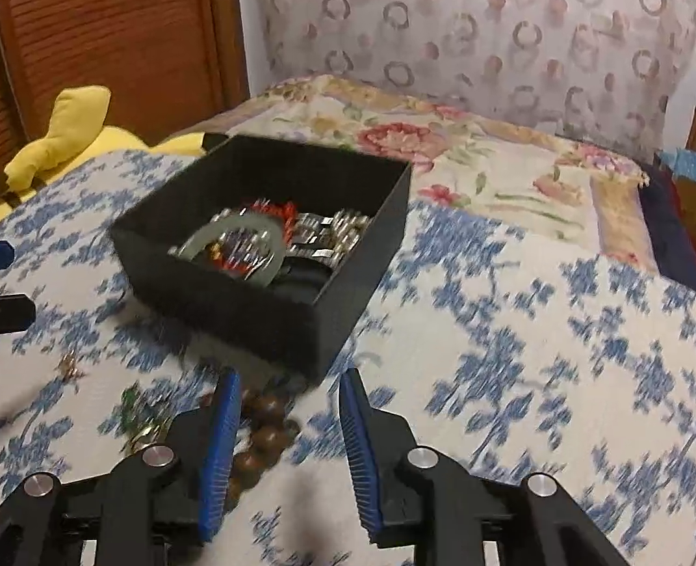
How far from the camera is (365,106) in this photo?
1239 mm

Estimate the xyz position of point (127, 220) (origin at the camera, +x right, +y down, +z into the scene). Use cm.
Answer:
(-11.9, -3.4, 19.2)

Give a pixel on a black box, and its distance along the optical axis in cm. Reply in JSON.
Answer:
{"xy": [227, 306], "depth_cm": 17.2}

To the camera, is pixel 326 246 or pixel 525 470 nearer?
pixel 525 470

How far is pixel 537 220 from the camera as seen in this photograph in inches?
31.38

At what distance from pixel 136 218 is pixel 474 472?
0.213 m

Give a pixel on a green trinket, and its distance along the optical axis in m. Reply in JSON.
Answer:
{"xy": [136, 410], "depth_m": 0.167}

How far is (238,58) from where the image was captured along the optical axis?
1846 millimetres

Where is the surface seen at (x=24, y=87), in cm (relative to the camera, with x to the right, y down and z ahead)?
(-68.1, -43.4, 57.6)

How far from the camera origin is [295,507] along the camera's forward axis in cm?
14.1

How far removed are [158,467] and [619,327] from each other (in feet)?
0.835

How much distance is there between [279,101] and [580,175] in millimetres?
949

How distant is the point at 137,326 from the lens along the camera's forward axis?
0.207 m

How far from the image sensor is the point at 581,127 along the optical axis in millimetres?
1653

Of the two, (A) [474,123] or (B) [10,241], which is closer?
(B) [10,241]

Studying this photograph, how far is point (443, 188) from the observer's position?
2.875 ft

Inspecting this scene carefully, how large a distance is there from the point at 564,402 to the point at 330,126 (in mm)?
1081

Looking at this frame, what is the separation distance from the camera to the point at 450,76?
1.773m

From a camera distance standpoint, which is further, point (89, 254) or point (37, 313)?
point (89, 254)

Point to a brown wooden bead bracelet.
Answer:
(266,429)

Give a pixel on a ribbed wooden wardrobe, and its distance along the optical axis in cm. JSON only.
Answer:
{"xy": [32, 6], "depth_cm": 50.2}

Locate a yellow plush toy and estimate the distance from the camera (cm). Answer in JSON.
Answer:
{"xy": [65, 136], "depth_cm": 51.2}
